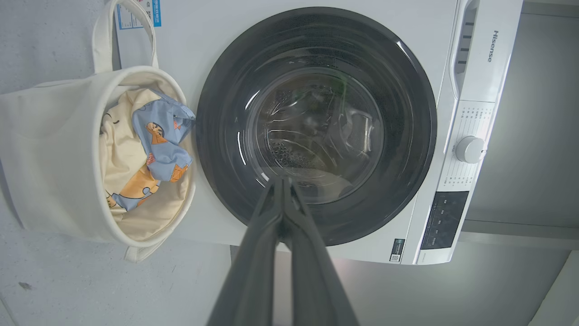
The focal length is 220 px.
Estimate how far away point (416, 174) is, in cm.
45.2
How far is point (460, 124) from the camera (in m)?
0.45
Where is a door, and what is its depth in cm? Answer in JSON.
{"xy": [316, 122], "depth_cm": 51.3}
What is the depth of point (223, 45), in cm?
45.6
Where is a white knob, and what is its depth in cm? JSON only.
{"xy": [469, 149], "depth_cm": 44.8}
